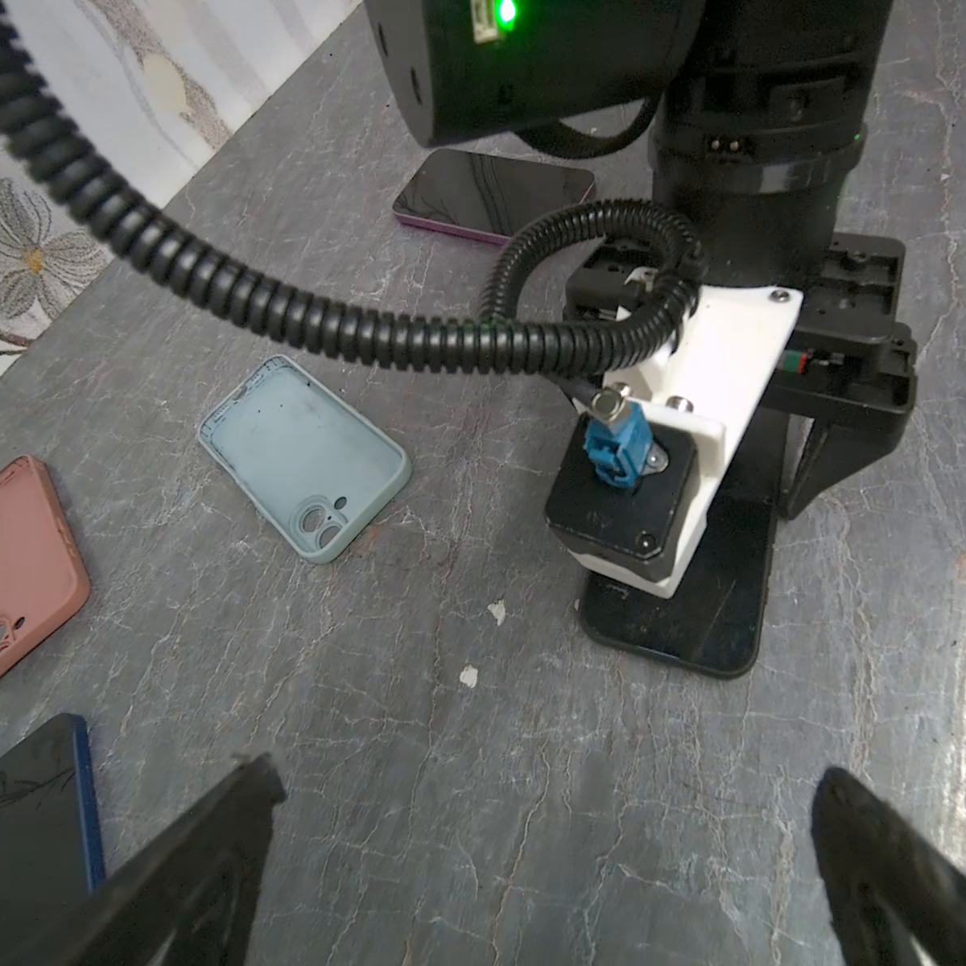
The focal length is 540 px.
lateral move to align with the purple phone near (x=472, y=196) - 45 mm left
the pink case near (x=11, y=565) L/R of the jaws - left
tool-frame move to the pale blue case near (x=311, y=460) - 134 mm left, 49 mm down, 232 mm forward
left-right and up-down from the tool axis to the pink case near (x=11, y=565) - 332 mm left, 112 mm down
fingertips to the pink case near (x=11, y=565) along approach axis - 223 mm
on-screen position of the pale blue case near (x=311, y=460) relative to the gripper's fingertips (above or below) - above
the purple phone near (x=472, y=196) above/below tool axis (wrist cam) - 82 mm up
